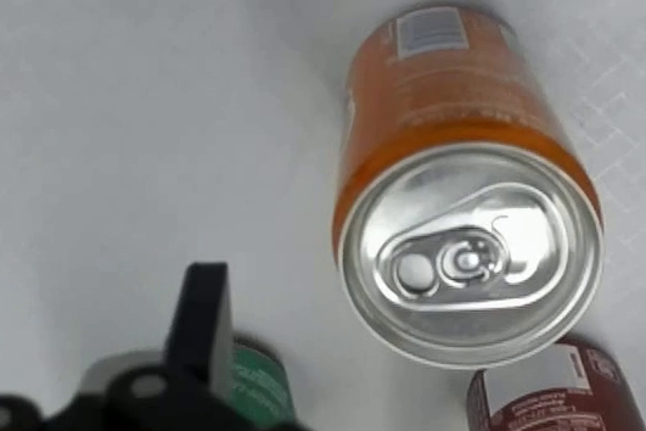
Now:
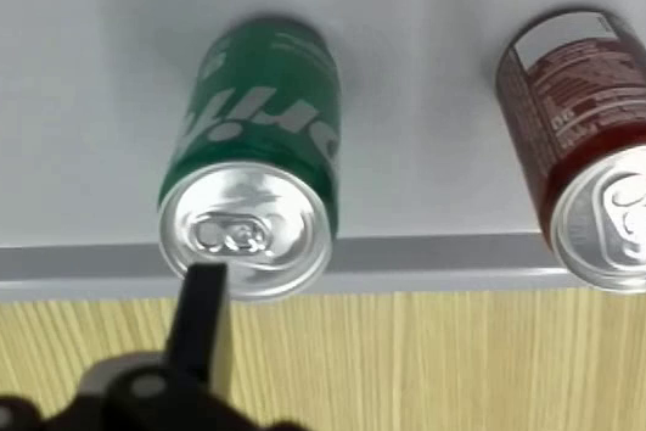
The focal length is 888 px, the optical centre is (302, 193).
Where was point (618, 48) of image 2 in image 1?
[586, 408]
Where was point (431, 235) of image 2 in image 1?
out of view
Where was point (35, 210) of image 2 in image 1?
out of view
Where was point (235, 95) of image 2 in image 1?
out of view
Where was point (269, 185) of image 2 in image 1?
out of view
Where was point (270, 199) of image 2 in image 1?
out of view
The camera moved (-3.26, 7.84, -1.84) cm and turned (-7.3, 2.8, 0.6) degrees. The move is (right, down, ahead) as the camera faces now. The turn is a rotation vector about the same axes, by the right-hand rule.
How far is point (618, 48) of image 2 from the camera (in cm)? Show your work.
Same point in image 1: (586, 408)
Lens distortion: small
With the camera's turn undone = (586, 408) rotated by (7.3, -2.8, -0.6) degrees = (535, 286)
Shift in y = 286 - 48 = 238 px
Pixels from centre = 286 - 193 = 93 px
Depth = (focal length × move down - pixels from centre × move ahead) / shift = (888 × 7.84 - 93 × (-1.84)) / 238 = (6961.92 - (-171.12)) / 238 = 7133.04 / 238 = 30.0 cm
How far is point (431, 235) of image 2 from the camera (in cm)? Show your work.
Same point in image 1: out of view, so can't triangulate
Depth ≈ 39.8 cm
